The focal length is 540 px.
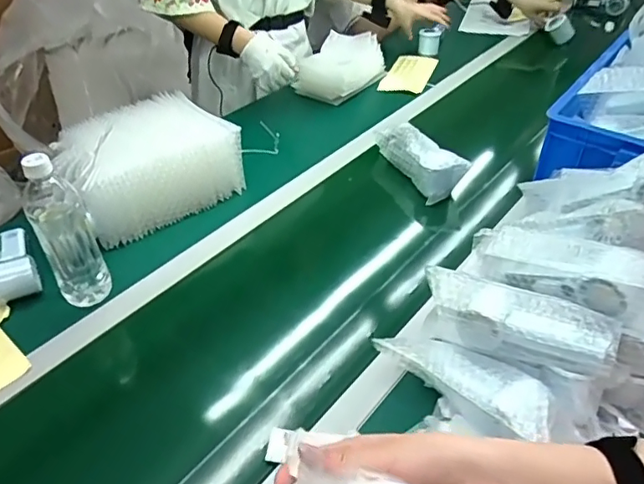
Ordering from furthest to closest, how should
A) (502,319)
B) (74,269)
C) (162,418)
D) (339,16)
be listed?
1. (339,16)
2. (162,418)
3. (74,269)
4. (502,319)

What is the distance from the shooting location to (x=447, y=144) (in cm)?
178.2

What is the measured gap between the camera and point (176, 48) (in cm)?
166.8

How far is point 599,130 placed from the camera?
780 millimetres

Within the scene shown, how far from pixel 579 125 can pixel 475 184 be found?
2.570 ft

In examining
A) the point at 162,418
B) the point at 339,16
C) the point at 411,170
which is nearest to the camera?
the point at 411,170

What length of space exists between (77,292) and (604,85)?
0.817m

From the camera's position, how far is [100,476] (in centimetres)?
102.3

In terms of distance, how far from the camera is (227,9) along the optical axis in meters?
1.116

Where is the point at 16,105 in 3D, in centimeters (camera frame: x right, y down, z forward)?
(-91.1, -40.5, 160.7)

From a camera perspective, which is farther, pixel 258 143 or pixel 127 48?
pixel 127 48

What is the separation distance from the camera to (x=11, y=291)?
739 mm

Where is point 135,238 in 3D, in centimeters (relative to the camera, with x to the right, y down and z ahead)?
(-29.7, -0.6, 85.5)

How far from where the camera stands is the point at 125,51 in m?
1.691

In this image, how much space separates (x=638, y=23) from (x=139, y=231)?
0.924 meters

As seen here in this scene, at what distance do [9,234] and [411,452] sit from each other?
753 mm

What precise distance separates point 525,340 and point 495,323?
35mm

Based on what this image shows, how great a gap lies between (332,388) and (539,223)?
331 millimetres

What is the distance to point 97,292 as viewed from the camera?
762 mm

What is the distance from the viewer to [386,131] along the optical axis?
3.317 feet

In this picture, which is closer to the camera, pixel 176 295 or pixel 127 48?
pixel 176 295

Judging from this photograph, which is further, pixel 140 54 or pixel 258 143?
pixel 140 54

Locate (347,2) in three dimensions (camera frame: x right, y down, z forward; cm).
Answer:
(6.6, -61.7, 138.9)
